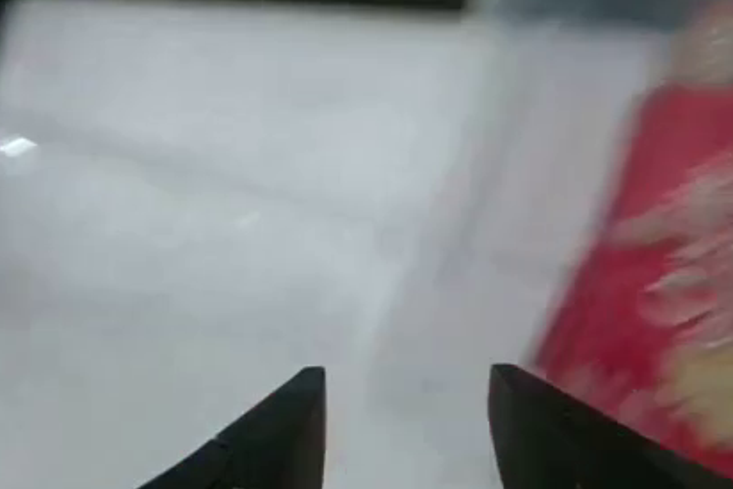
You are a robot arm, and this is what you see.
Q: Is the red packet at x=732, y=336 on the left or right of the gripper as seen in the photo? Format: JSON
A: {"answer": "right"}
Q: Would a 10 centimeters advance of the TCP along its approach vector fall short of the red packet at x=732, y=336? Format: JSON
A: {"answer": false}
